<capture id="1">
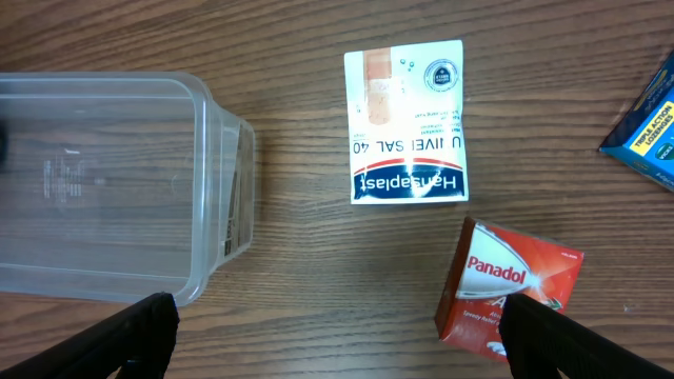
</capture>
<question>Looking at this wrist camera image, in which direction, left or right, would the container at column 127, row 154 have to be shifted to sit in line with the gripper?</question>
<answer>Right.</answer>
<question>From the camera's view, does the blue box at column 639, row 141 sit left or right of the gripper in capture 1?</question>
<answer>Right.</answer>
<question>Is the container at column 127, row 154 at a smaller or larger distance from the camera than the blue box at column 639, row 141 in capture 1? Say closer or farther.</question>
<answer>Farther.</answer>
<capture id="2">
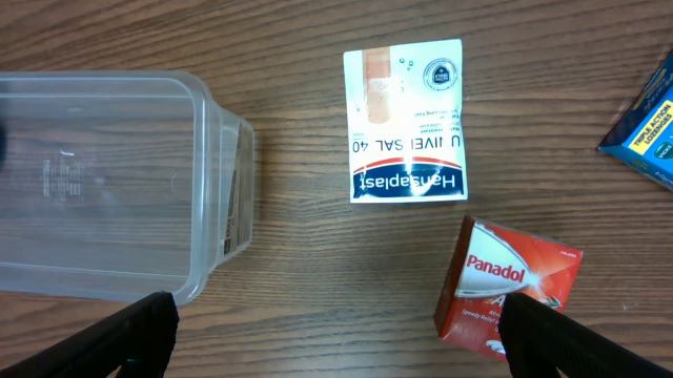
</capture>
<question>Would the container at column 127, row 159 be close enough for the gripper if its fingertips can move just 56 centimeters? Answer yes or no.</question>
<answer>Yes.</answer>
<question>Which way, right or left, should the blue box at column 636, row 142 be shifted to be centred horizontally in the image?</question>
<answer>Left.</answer>
